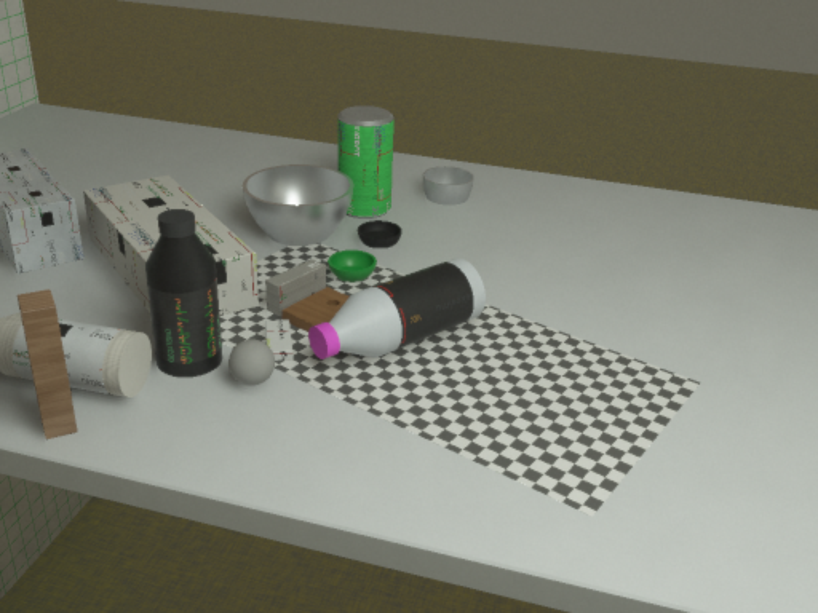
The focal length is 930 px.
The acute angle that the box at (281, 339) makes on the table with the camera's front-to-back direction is 11°.
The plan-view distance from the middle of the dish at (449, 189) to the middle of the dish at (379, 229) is 16.1 centimeters.
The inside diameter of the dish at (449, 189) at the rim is 6.1 centimeters.
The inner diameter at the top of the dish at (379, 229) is 4.7 centimeters.
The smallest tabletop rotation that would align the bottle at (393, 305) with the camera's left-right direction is 39°.
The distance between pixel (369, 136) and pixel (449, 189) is 13.7 centimeters.
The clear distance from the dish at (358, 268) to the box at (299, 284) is 2.5 centimeters.
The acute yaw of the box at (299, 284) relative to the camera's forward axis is 39°.
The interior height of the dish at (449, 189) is 2.4 centimeters.
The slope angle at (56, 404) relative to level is 90°.
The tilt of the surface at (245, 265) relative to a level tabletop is 90°.
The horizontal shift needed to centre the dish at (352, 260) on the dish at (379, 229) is 9.1 centimeters.
